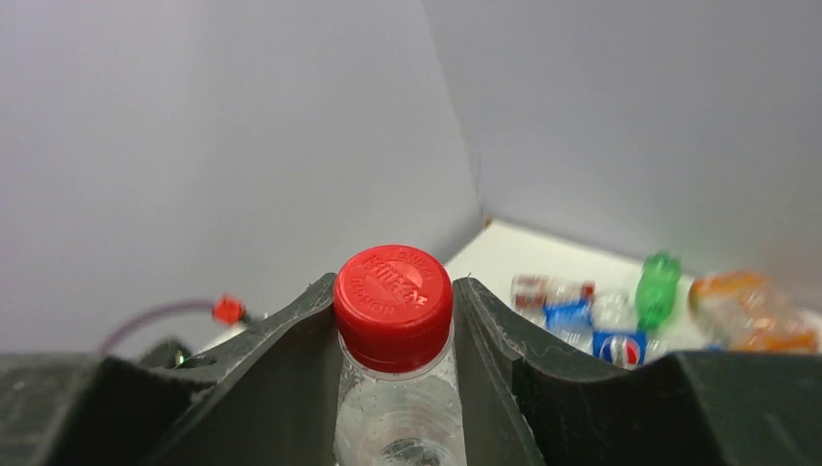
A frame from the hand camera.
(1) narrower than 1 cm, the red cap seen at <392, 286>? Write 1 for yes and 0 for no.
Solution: 0
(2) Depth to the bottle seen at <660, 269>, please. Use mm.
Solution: 713
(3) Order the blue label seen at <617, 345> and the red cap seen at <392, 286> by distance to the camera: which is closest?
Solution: red cap
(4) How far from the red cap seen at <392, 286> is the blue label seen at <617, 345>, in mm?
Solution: 630
